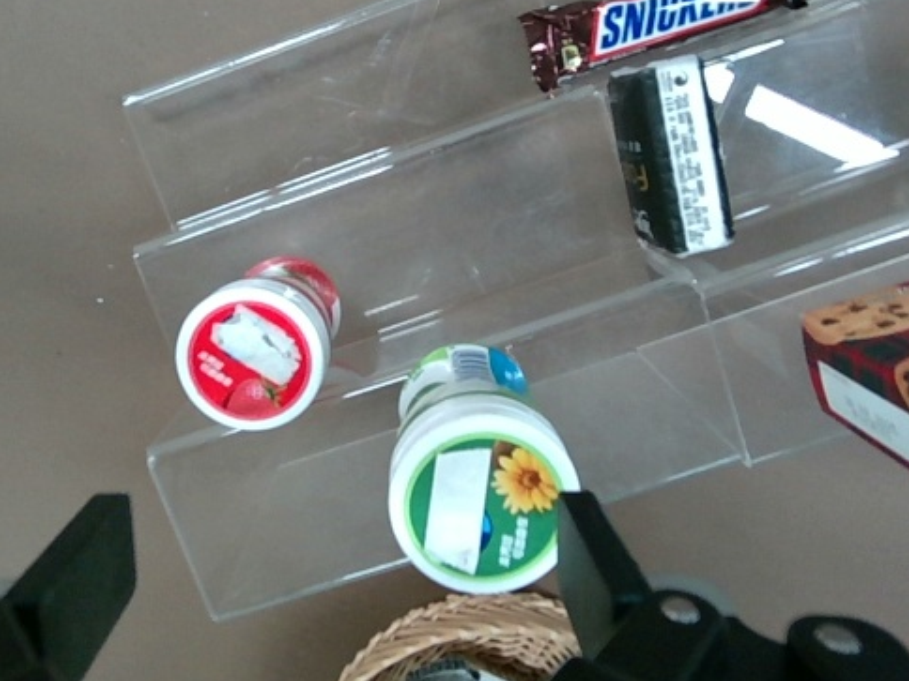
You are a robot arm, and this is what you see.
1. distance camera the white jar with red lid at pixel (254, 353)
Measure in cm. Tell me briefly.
Somewhere near 26.2 cm.
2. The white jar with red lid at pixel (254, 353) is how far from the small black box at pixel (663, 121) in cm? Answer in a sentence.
It comes to 17.6 cm.
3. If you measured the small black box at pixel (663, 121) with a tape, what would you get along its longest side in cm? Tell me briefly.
7.4 cm or so.
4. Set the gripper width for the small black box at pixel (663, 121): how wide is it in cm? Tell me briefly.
Maybe 3.8 cm.
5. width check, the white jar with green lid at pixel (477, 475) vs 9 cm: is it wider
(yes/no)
no
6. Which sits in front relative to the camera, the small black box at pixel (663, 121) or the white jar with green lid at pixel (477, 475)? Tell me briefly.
Looks like the white jar with green lid.
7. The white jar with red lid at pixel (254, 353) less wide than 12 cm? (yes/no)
yes
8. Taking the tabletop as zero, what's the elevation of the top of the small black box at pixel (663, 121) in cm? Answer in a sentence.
It reaches 14.5 cm.
